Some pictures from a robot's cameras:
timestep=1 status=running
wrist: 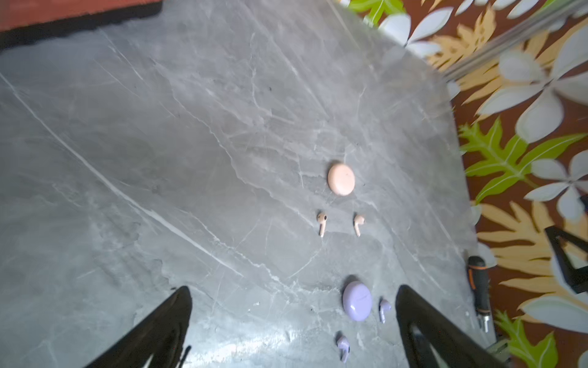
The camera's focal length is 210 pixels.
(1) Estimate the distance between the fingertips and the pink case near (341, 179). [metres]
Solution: 0.257
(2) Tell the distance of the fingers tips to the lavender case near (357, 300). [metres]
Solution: 0.247
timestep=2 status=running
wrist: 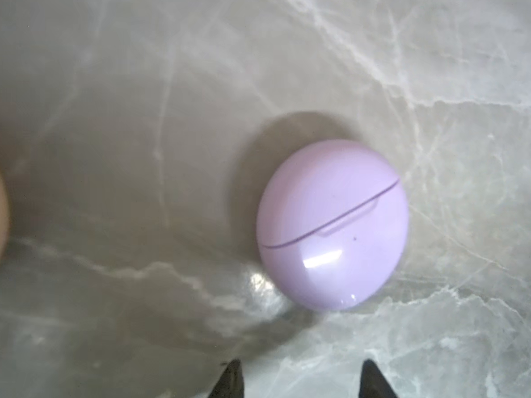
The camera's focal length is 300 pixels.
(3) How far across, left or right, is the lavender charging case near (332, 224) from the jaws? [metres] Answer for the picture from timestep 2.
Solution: right 0.009
